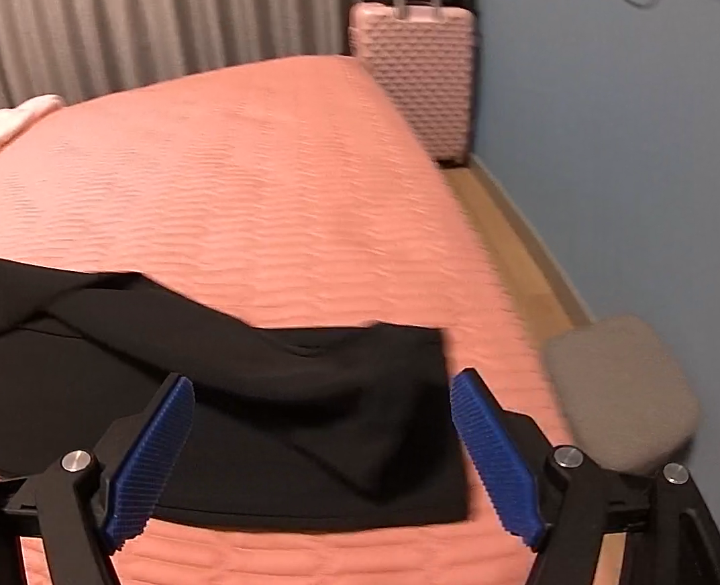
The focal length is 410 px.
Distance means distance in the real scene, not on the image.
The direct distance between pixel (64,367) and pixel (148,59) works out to one hundred sixty-three centimetres.
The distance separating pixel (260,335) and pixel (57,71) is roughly one hundred ninety-five centimetres.
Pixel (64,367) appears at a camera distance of thirty-one centimetres.
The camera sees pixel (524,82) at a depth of one hundred eight centimetres.
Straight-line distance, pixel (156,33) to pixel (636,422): one hundred ninety-six centimetres.
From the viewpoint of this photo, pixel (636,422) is fifty-four centimetres away.
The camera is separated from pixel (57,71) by one hundred thirty-two centimetres.
